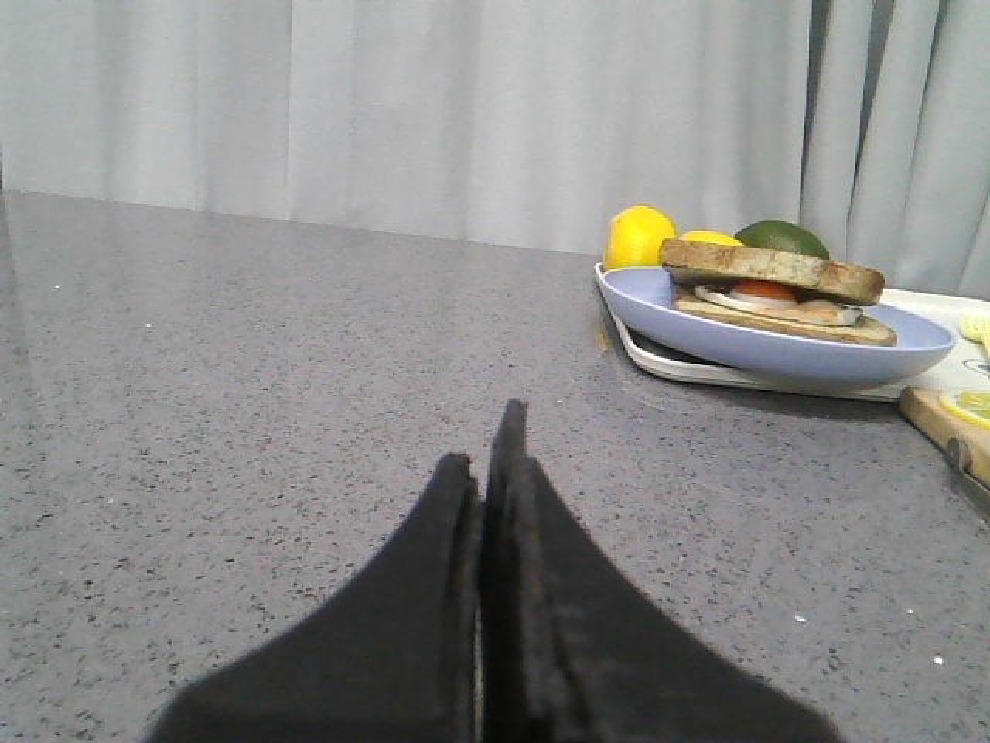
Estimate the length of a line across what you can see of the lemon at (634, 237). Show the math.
True size ≈ 5.0 cm
Opposite edges: (610, 237), (670, 237)
Size in pixels = 670 − 610 = 60 px
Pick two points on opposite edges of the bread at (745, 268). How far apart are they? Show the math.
True size ≈ 13.8 cm
Opposite edges: (662, 258), (883, 285)
Size in pixels = √((883 − 662)² + (285 − 258)²) = 223 px
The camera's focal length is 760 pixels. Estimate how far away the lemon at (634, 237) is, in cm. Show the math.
Distance from the camera = focal length × true size / size in pixels = 760 × 5.0 / 60 = 63.3 cm
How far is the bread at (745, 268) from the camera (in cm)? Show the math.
Distance from the camera = focal length × true size / size in pixels = 760 × 13.8 / 223 = 47.0 cm
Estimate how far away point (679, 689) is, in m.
0.062
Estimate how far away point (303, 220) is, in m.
0.781
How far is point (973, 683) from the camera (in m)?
0.242
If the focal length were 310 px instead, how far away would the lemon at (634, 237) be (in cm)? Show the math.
Distance from the camera = focal length × true size / size in pixels = 310 × 5.0 / 60 = 25.8 cm
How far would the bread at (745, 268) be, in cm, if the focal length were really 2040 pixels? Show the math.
Distance from the camera = focal length × true size / size in pixels = 2040 × 13.8 / 223 = 126.2 cm
